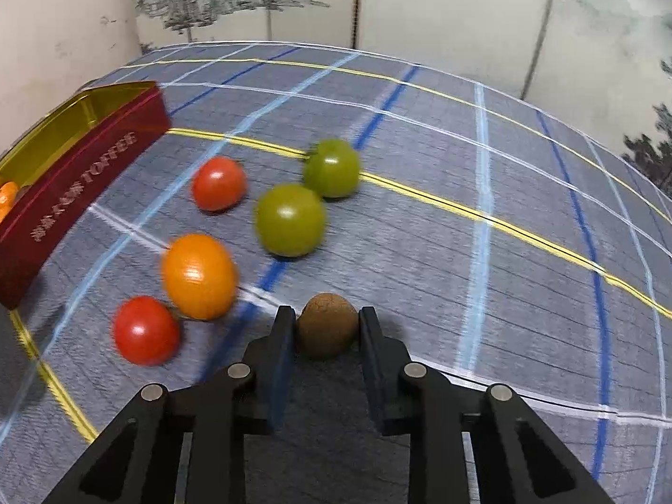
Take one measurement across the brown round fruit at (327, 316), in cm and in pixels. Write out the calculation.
True span ~ 2.6 cm
Edge pixels: (327, 293), (327, 358)
Span in the image = 358 - 293 = 65 px
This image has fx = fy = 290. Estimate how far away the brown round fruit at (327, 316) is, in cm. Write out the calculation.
Distance from the camera = focal length * true span / span in the image = 290 * 2.6 / 65 = 11.6 cm
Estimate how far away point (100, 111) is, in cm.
26.1
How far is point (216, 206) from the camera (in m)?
0.161
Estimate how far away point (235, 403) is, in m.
0.065
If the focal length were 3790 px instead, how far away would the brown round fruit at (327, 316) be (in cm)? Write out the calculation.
Distance from the camera = focal length * true span / span in the image = 3790 * 2.6 / 65 = 151.6 cm
